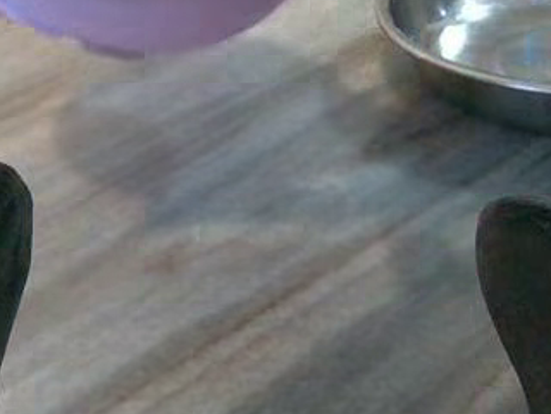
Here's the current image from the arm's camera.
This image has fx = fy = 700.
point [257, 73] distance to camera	31.0 cm
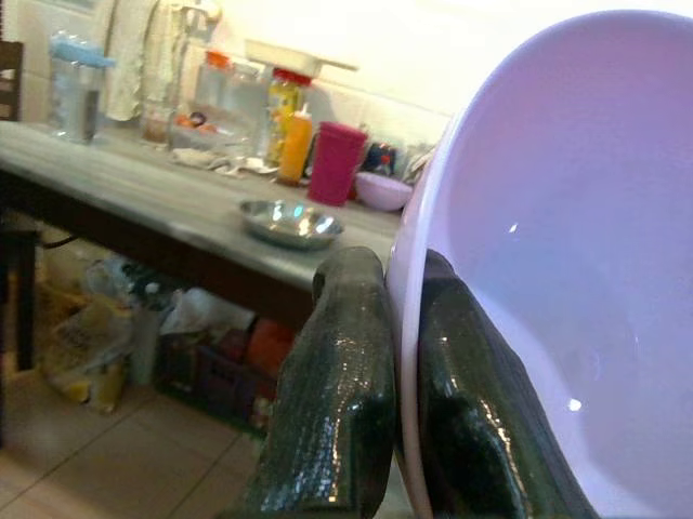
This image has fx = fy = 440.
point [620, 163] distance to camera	12.8 cm
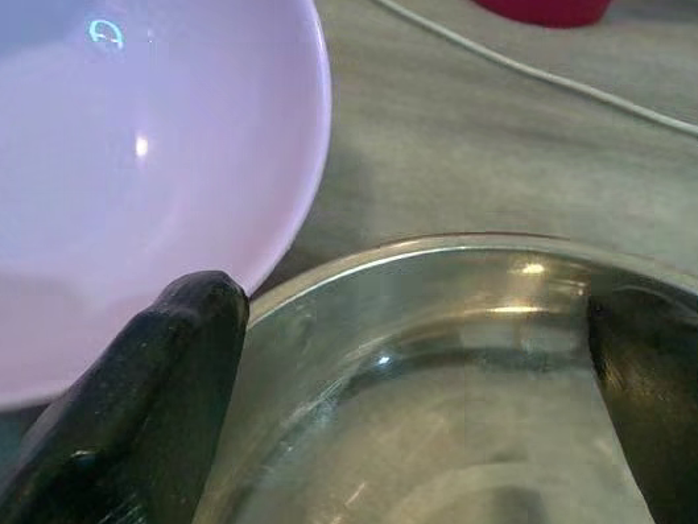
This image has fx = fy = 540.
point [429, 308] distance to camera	12.8 cm
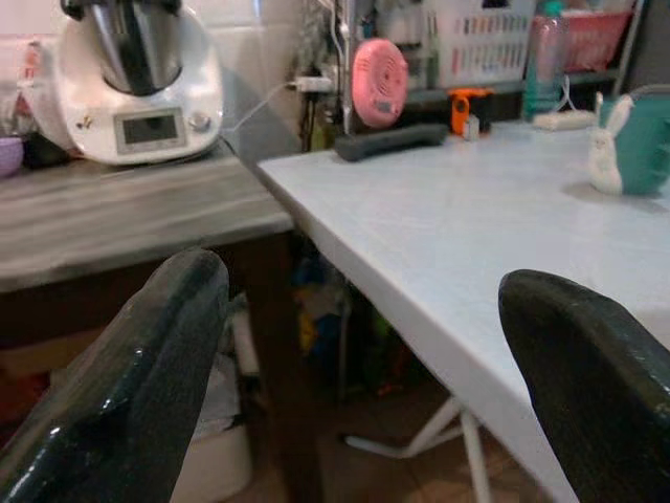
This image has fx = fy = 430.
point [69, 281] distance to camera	41.2 cm
